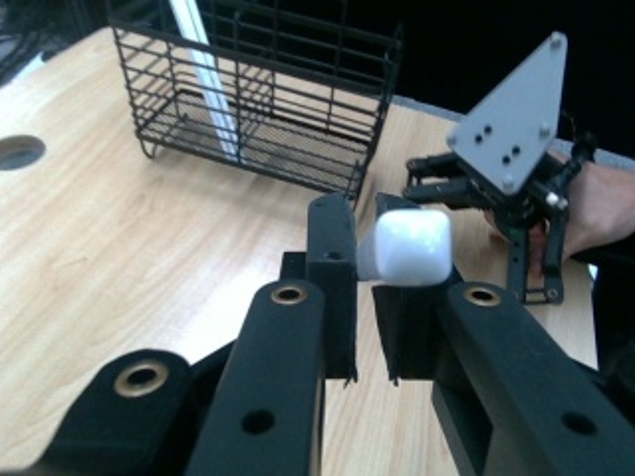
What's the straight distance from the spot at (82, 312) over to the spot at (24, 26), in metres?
Roughly 1.998 metres

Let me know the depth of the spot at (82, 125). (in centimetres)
Roughly 42.8 centimetres

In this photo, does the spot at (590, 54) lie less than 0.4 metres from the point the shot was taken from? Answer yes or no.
No

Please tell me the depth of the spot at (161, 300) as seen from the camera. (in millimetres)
Roughly 311 millimetres

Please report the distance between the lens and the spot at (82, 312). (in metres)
Roughly 0.299 metres

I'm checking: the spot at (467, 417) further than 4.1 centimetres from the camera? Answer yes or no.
Yes

